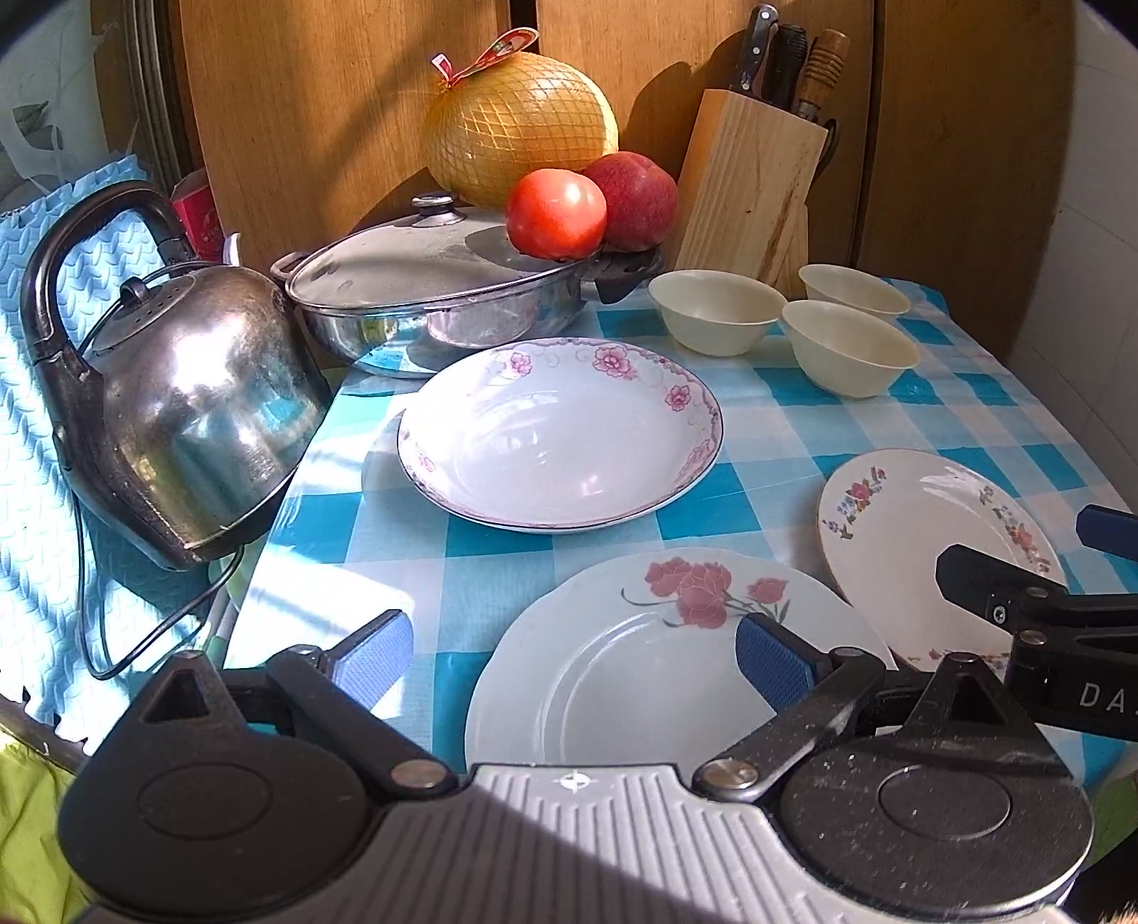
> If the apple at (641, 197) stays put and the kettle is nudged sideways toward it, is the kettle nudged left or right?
right
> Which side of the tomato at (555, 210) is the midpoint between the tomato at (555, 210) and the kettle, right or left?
left
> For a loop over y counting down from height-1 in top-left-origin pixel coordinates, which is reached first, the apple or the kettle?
the kettle
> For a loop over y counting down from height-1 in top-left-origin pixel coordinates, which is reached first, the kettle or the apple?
the kettle
